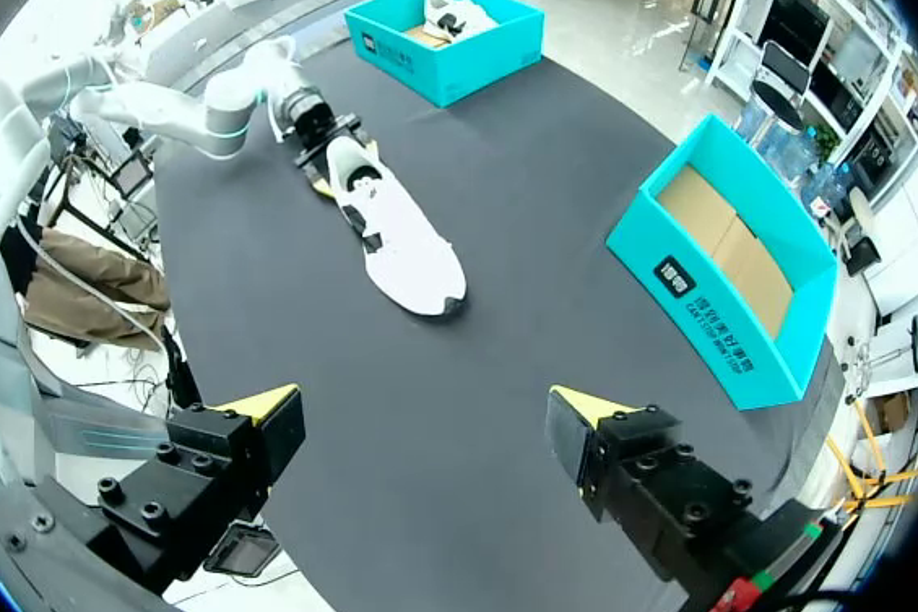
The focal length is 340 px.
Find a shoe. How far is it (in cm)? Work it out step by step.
Location: (410, 262)
Edges: (364, 250), (418, 206)
Apparent span = sqrt((418 - 364)**2 + (250 - 206)**2) = 70 px
True span ~ 9.6 cm
Distance = focal length * true span / apparent span = 340 * 9.6 / 70 = 46.6 cm
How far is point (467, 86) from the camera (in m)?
0.61
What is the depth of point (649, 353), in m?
0.39
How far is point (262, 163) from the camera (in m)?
0.64
